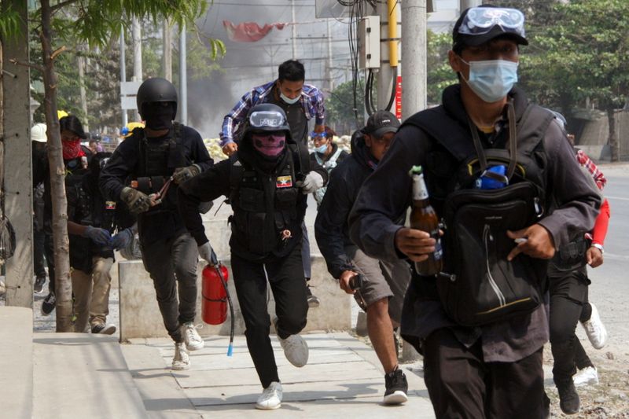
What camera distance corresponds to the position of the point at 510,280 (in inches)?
211

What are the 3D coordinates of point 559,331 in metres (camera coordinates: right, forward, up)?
(1.40, 9.61, -0.69)

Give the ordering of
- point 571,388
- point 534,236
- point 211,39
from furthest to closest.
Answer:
point 211,39, point 571,388, point 534,236

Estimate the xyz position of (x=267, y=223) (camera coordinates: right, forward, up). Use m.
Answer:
(-0.28, 10.03, -0.08)

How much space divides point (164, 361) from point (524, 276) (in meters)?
7.50

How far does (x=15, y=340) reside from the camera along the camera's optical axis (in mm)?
9894

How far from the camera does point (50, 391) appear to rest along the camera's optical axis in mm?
9234

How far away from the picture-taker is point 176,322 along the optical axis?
474 inches

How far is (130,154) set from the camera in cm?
1202

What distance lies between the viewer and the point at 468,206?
526cm

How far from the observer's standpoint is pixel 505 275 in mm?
5358

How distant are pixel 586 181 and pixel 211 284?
5.32 meters

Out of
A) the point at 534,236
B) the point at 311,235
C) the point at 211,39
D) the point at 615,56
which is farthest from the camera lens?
the point at 615,56

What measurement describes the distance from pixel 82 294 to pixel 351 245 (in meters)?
4.50

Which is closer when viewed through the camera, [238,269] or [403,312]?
[403,312]

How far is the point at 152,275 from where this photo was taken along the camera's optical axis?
39.3 ft

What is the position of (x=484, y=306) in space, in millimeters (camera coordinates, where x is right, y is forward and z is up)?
(532, 5271, -305)

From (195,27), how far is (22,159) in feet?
5.42

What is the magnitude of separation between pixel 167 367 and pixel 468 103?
7.06 metres

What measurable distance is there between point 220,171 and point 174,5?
2.48 meters

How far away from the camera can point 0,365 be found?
8808mm

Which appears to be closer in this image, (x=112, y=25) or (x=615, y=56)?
(x=112, y=25)
